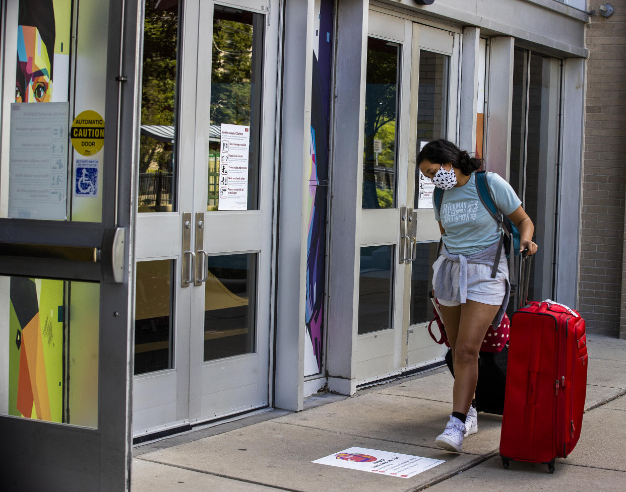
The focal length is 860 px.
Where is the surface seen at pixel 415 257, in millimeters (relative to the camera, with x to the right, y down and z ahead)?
(830, 90, 6918)

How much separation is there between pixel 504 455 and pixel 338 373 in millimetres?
1888

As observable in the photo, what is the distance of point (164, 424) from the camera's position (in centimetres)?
484

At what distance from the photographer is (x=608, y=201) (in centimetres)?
913

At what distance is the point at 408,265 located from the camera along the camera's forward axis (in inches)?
269

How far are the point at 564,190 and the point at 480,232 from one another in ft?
16.3

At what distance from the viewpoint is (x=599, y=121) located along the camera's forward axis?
30.2ft

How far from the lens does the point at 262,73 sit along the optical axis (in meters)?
5.41

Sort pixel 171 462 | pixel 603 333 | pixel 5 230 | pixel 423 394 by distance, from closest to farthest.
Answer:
pixel 5 230 → pixel 171 462 → pixel 423 394 → pixel 603 333

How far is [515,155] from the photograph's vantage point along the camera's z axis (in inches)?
333

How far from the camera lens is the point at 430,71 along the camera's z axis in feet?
23.2

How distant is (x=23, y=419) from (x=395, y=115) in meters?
3.90

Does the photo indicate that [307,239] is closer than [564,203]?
Yes

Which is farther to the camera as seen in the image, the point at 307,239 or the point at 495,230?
the point at 307,239

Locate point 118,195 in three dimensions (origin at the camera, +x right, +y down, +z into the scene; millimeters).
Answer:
(-782, -204, 3432)

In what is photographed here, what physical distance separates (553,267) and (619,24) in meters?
2.67

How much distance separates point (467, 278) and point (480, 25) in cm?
343

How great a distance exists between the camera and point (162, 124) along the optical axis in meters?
4.77

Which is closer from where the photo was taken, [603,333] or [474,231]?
[474,231]

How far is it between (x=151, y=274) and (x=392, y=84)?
2787 millimetres

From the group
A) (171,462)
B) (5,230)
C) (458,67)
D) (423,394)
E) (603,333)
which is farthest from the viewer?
(603,333)

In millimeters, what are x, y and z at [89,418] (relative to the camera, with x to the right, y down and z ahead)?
(-929, 718, 3561)

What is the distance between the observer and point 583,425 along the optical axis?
539cm
